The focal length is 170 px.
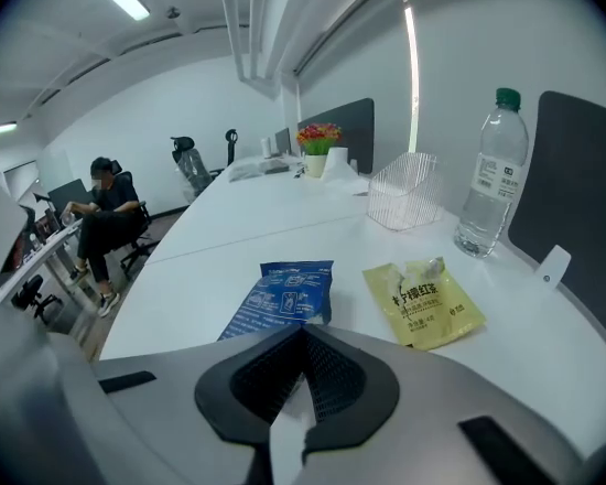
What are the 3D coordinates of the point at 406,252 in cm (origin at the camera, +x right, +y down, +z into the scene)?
(13.5, 1.4, 19.9)

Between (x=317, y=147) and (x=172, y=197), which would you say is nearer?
(x=317, y=147)

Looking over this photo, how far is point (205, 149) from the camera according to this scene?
237.3cm

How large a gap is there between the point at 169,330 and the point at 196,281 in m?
0.069

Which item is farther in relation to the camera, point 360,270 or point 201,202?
point 201,202

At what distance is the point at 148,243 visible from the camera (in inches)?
68.99

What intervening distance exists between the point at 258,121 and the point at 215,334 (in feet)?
10.358

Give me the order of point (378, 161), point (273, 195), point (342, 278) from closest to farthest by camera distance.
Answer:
point (342, 278) < point (273, 195) < point (378, 161)

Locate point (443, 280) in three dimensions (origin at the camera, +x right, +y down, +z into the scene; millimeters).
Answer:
(142, 38, 138)

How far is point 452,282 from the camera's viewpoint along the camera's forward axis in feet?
0.445

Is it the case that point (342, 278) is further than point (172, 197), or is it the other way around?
point (172, 197)

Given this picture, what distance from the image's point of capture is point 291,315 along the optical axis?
0.121m

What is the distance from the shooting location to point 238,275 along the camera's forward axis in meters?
0.192

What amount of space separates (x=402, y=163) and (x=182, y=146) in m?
1.954

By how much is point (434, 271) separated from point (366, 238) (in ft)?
0.344

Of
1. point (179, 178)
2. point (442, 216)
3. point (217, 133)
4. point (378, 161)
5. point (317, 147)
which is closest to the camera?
point (442, 216)

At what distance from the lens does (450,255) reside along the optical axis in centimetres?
18.5

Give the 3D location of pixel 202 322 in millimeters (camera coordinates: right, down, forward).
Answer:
(-98, 77, 138)

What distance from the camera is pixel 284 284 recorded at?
141 millimetres

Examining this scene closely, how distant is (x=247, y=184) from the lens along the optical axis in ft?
1.961

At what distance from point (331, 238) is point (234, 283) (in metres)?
0.144

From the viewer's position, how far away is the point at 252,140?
251.8 centimetres

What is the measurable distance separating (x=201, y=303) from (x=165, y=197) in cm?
354.0
